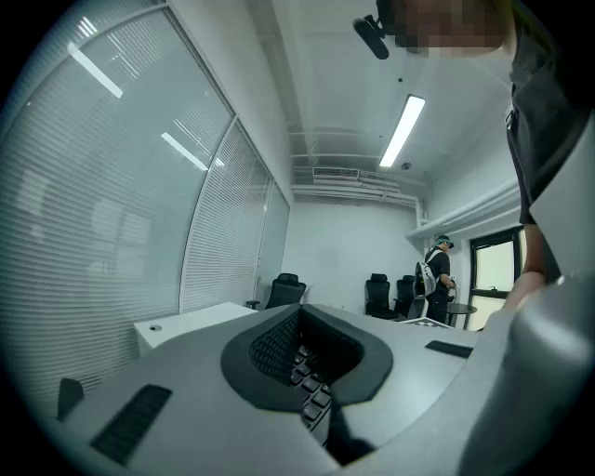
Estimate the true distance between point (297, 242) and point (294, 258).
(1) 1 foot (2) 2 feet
(1)
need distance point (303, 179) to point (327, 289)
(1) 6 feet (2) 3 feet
(1)
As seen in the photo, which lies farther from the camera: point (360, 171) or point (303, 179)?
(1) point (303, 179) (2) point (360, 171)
(1)
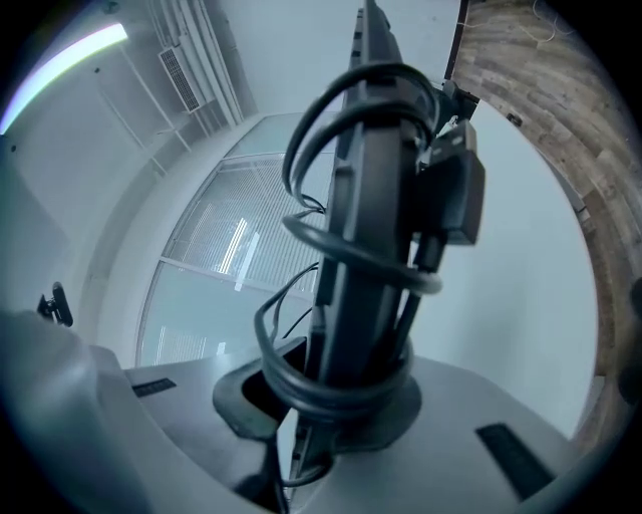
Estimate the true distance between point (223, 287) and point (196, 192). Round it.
3 feet
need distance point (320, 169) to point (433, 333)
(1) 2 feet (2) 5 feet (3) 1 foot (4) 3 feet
(4)
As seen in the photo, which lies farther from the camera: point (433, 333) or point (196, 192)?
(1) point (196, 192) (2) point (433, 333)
(1)
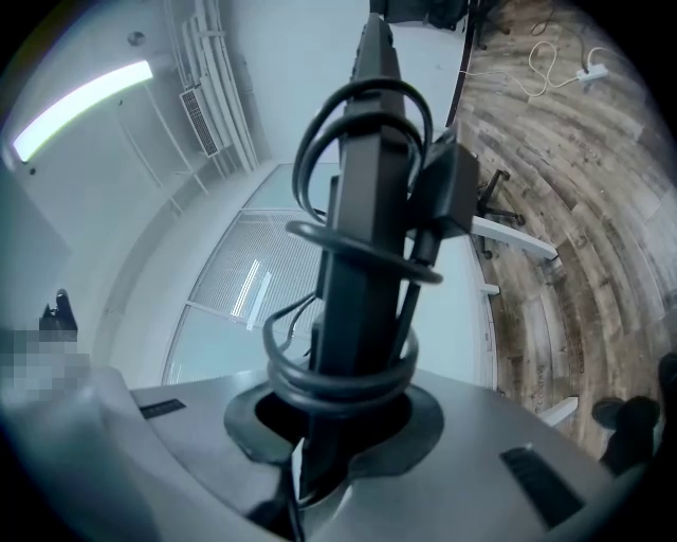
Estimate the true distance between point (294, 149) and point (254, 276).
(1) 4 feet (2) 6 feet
(2)
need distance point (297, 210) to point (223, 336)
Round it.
3 feet
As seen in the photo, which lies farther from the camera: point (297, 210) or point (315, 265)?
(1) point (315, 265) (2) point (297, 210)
(2)
